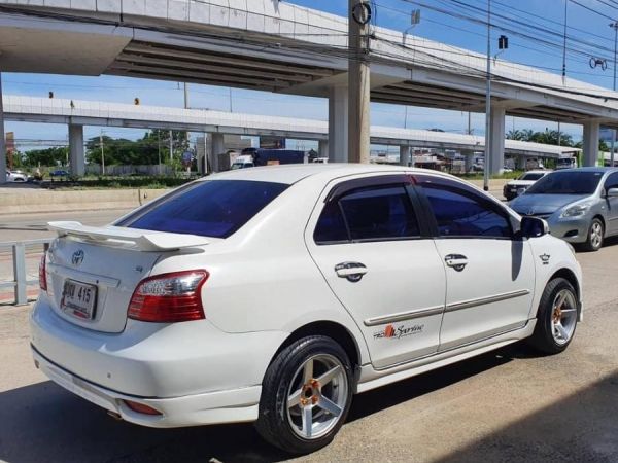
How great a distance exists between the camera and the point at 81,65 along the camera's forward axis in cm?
3516

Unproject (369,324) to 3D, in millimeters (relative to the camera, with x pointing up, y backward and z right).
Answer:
(-561, -3807, 363)

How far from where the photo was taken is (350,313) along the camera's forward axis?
3691 mm

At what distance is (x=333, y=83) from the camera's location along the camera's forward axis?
41969 millimetres

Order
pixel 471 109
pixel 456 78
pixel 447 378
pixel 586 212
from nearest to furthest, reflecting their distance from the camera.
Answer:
1. pixel 447 378
2. pixel 586 212
3. pixel 456 78
4. pixel 471 109

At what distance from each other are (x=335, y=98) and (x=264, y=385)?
40731mm

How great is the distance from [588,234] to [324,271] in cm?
955

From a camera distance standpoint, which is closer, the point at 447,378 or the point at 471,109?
the point at 447,378

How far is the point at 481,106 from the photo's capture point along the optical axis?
185ft

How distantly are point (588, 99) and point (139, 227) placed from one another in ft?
206

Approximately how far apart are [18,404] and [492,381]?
3.47 meters

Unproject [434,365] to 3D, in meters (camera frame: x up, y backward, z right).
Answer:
(-0.91, -4.30, 0.85)

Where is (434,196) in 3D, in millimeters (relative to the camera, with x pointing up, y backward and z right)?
(254, -4512, 893)

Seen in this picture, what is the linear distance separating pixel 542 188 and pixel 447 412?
31.4 ft

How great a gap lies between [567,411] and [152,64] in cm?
3662

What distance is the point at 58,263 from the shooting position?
3.82 metres

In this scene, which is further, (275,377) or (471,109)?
(471,109)

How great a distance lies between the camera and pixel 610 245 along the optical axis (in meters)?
12.9

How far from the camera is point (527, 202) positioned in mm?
12078

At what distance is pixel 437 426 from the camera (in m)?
4.02

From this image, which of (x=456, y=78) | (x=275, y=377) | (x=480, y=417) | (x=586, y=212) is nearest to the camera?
(x=275, y=377)

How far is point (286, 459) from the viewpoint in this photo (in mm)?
3566

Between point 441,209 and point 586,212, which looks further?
point 586,212
